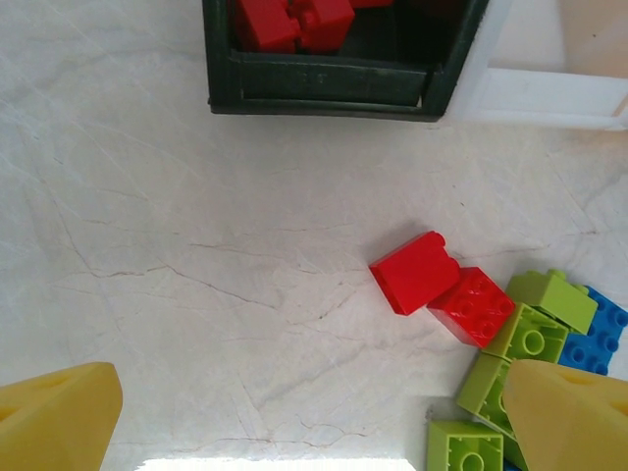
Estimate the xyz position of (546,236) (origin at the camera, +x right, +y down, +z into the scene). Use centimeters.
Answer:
(14.9, 0.0, 23.9)

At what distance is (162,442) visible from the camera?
0.187 m

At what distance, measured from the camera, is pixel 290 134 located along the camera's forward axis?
0.217 metres

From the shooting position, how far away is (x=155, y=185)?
20.1 centimetres

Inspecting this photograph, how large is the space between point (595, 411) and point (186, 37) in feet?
0.771

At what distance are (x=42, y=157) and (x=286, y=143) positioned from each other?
12.4 centimetres

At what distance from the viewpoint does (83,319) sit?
0.187 m

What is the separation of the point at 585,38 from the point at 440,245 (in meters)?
0.174

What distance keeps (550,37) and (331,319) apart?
0.783ft

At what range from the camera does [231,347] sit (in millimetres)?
198

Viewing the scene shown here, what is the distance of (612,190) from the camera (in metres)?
0.253

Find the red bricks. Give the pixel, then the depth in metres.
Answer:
(417,272), 0.205 metres

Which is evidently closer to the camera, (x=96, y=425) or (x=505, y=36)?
(x=96, y=425)

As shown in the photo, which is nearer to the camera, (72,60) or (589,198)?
(72,60)

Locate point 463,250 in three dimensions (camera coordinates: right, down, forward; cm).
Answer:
(9.2, 0.8, 22.8)

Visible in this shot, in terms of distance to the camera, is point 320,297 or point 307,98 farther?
point 320,297

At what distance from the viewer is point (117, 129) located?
0.657 ft

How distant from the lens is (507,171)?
24.0 centimetres
